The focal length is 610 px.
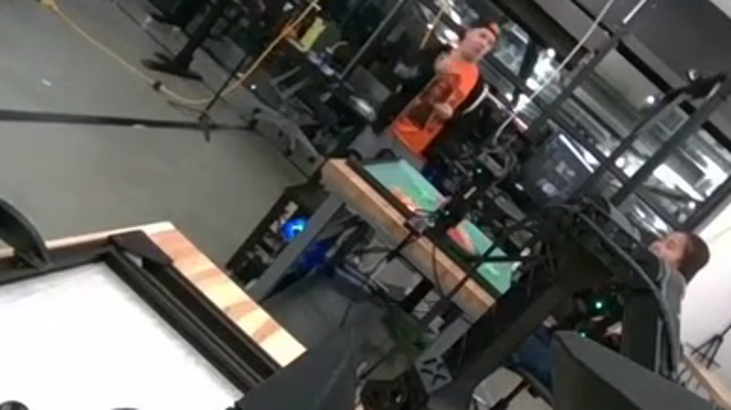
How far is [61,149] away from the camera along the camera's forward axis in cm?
265.9

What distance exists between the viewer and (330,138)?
15.088ft

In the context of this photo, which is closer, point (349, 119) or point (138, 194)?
point (138, 194)

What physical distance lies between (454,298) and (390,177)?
65.1 cm

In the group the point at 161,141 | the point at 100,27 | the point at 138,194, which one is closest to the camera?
the point at 138,194

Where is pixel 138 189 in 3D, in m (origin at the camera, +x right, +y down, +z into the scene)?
(-1.024, -0.067, 2.837)

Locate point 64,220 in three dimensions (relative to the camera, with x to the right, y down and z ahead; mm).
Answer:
(-1077, 62, 2249)

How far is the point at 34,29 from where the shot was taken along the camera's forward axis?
11.494 ft

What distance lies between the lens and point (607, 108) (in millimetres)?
4512

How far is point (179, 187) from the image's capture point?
3.13m

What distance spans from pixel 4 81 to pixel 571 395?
319.1 centimetres

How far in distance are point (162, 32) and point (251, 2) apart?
119.0 centimetres

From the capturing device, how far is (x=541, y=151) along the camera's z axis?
3.42 m

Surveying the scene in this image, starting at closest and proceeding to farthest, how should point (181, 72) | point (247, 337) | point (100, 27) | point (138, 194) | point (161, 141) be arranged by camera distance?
point (247, 337), point (138, 194), point (161, 141), point (100, 27), point (181, 72)

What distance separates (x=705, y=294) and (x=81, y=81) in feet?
14.63

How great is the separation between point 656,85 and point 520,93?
0.98m

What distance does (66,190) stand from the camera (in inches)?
95.36

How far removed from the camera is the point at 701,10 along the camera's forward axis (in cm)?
440.5

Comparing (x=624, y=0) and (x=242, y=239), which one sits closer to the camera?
(x=242, y=239)

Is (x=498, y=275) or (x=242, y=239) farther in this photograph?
(x=242, y=239)

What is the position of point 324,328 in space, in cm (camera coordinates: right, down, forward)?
(-17.0, 53.4, 261.2)

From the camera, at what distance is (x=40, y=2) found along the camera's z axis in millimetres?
3898

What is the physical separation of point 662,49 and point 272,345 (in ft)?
14.93
